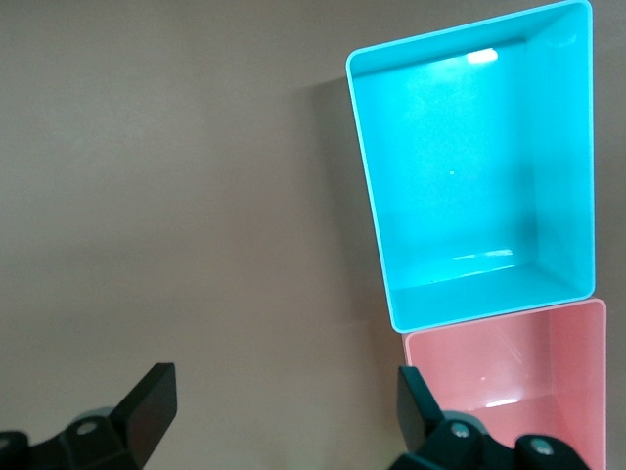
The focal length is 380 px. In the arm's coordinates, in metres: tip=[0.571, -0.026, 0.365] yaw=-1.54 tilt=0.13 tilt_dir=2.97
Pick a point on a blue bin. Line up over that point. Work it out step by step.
Blue bin: pixel (472, 113)
Spot straight below the gripper: (311, 214)
Gap right in the picture ≈ 0.212 m
Gap up in the picture ≈ 0.132 m
Picture right, in the arm's axes = (cos(yaw), sin(yaw)) = (cos(-1.54), sin(-1.54)) = (0.031, -1.000)
Picture up, in the arm's axes = (-sin(yaw), cos(yaw)) = (1.000, 0.031)
Move = gap right * picture right + gap up * picture up = 0.212 * (0.031, -1.000) + 0.132 * (1.000, 0.031) = (0.139, -0.208) m
Goal = tip + move = (0.571, -0.026) + (0.139, -0.208) = (0.710, -0.234) m
Distance to move = sqrt(0.139^2 + (-0.208)^2) = 0.250 m
Lined up already (within 0.02 m)? 0.250 >= 0.02, so no
